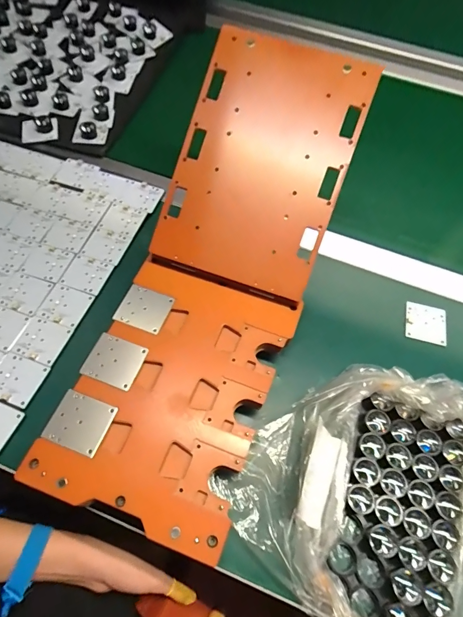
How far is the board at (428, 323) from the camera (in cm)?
39.3
